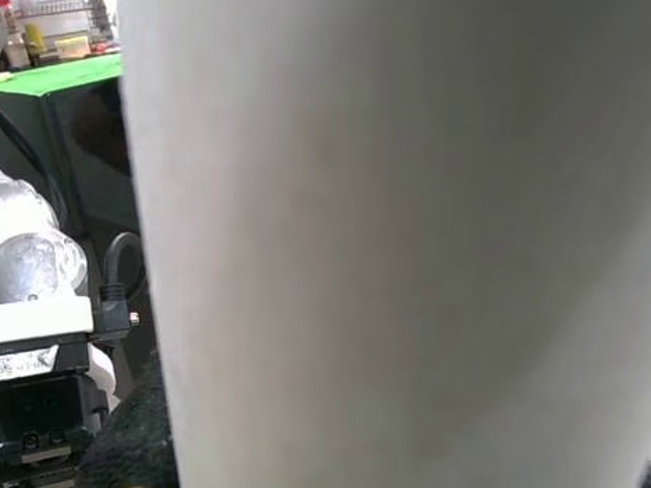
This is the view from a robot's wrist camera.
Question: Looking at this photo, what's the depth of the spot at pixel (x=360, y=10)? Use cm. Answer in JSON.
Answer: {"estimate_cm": 5.2}

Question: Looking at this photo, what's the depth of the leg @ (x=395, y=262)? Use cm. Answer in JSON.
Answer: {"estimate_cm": 5.6}

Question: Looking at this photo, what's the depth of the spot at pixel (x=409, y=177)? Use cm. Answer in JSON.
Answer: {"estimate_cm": 5.4}

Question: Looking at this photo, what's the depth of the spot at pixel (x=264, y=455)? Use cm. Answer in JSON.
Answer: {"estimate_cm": 6.3}

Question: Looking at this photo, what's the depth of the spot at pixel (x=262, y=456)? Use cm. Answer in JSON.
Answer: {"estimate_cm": 6.3}

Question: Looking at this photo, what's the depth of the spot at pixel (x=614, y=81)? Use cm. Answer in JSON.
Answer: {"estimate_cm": 5.4}

